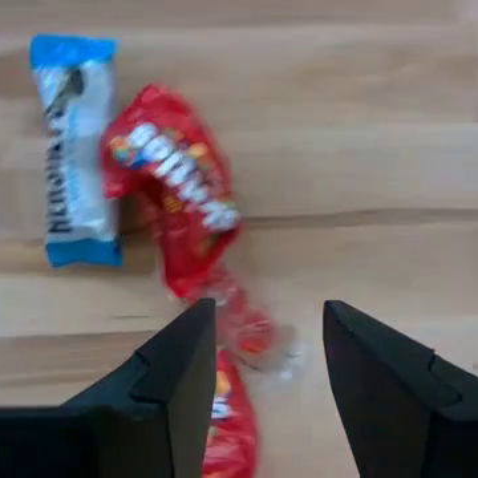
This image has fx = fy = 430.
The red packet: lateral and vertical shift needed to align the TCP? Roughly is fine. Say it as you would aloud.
left thirty-one millimetres / up twenty-one millimetres
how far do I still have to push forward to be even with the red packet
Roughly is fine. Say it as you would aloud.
fifty-eight millimetres
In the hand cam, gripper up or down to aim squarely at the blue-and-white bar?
up
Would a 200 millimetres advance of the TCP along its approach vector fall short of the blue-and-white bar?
no
